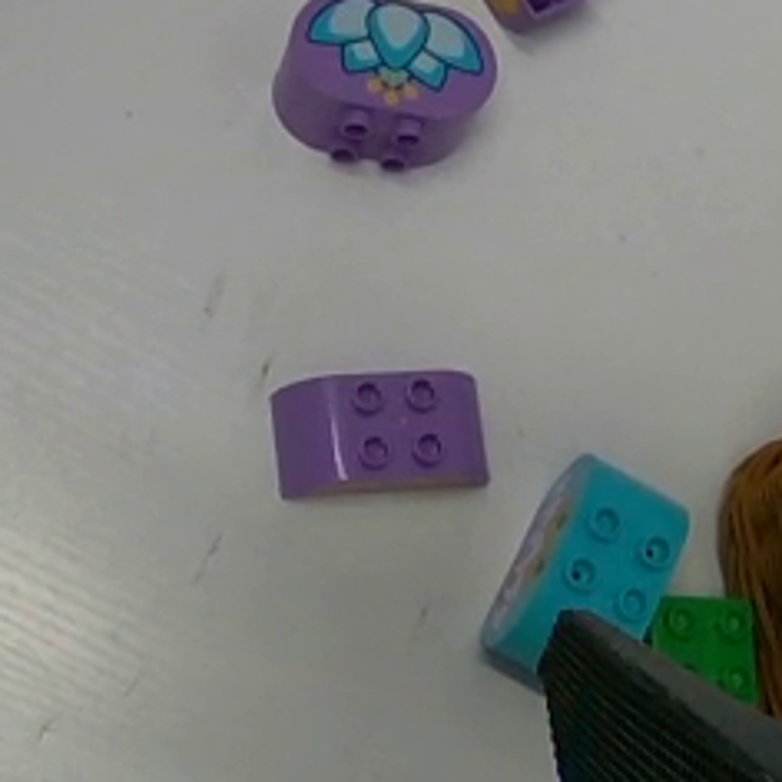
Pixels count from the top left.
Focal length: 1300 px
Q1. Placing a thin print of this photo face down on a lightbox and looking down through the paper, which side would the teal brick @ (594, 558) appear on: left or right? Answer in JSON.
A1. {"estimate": "left"}

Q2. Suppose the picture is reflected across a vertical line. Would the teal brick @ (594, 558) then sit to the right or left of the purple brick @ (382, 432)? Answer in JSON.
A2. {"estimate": "left"}

